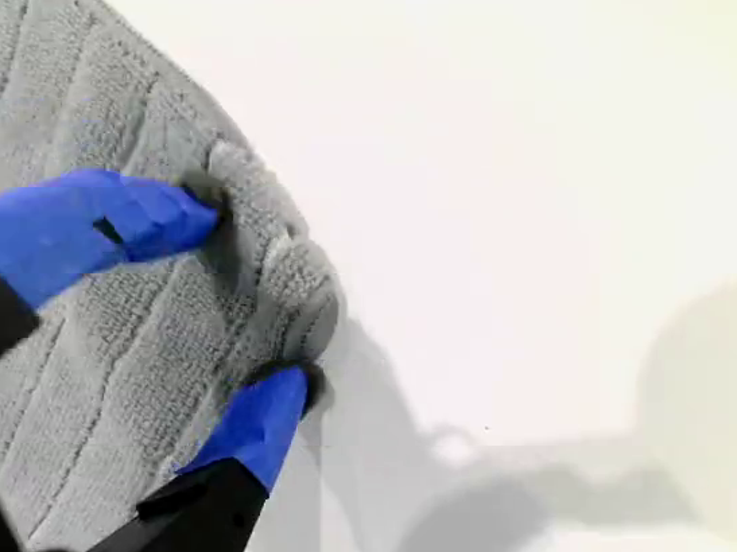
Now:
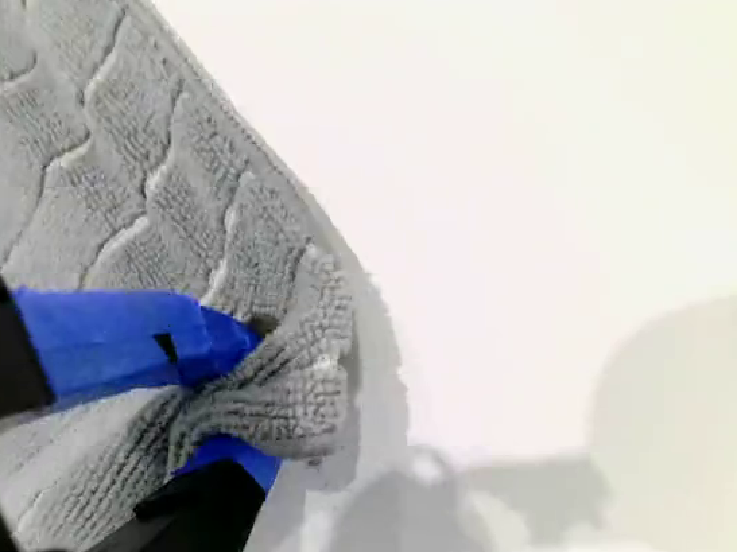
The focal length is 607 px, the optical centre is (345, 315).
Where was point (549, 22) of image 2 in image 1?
out of view
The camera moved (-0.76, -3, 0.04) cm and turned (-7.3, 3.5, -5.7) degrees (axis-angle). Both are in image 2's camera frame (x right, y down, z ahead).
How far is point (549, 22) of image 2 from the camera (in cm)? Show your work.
In image 1: out of view, so can't triangulate
Estimated depth ≈ 11.7 cm
